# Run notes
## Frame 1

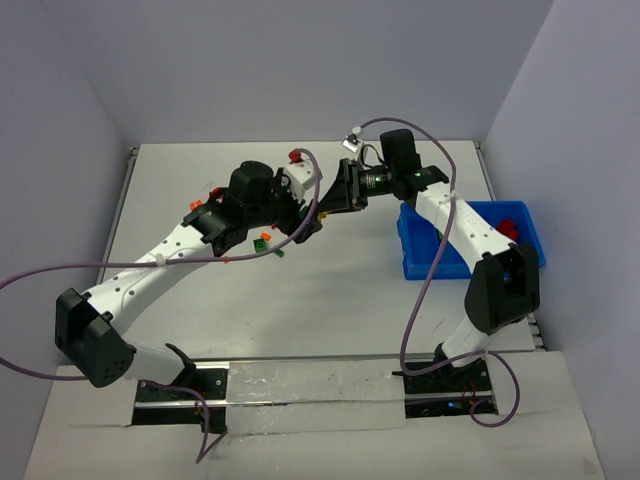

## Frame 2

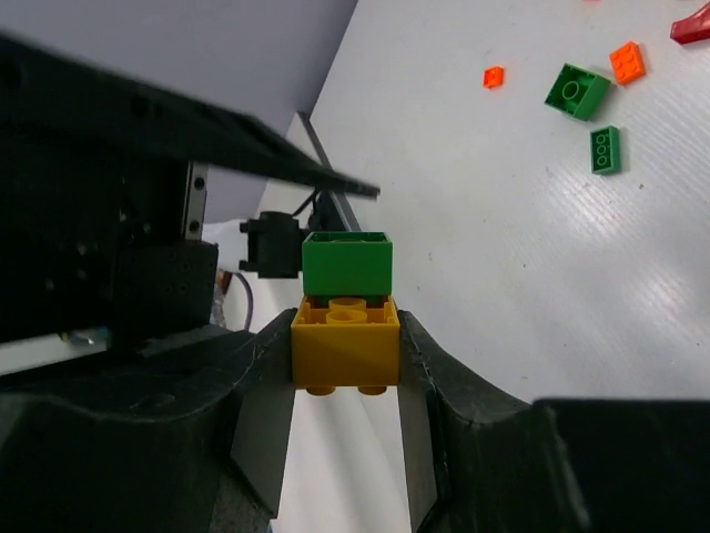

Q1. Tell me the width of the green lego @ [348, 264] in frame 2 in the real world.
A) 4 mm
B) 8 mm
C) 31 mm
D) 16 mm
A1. C) 31 mm

